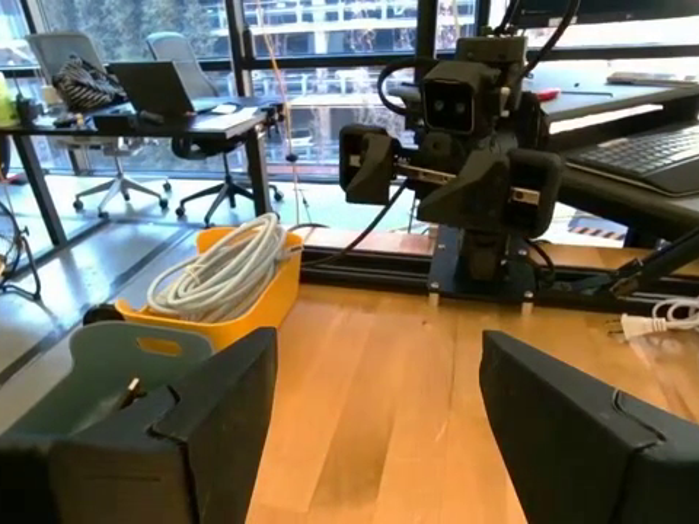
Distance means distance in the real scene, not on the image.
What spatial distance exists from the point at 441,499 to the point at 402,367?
0.148m

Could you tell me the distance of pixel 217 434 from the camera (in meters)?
0.068

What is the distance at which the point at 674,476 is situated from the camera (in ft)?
0.174

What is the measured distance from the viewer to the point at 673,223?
2.096 feet

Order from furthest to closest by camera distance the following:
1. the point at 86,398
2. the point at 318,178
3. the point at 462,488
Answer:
the point at 318,178 → the point at 86,398 → the point at 462,488

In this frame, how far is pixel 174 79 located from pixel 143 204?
1.547 meters

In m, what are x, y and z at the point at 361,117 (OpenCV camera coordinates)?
(0.079, -0.970, 3.171)

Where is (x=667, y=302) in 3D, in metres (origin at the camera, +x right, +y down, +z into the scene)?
(0.345, 0.044, 0.520)

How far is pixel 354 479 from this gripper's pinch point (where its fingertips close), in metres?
0.295

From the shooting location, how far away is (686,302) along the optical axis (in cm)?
50.7

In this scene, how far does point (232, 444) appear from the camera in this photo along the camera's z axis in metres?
0.074

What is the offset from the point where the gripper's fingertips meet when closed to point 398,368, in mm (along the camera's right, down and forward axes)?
(43, 88, 366)

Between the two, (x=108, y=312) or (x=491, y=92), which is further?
(x=108, y=312)

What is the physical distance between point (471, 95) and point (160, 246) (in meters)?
2.604

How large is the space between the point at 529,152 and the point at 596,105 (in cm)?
62.3

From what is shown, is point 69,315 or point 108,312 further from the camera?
point 69,315

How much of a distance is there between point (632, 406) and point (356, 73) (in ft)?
10.705

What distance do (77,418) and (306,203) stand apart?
8.354 ft

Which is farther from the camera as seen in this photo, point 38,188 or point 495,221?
point 38,188

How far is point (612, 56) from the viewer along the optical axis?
9.126ft

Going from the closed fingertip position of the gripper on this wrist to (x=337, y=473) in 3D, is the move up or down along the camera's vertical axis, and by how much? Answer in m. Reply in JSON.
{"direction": "down", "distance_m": 0.148}

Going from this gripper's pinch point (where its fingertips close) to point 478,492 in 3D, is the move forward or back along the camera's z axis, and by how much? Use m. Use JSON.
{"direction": "forward", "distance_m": 0.243}

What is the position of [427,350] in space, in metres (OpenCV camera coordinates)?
(0.082, 0.093, 0.500)

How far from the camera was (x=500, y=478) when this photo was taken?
1.192 feet

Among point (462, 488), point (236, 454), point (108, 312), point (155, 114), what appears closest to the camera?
point (236, 454)

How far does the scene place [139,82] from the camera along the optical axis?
1.982 metres

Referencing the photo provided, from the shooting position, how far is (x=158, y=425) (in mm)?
61
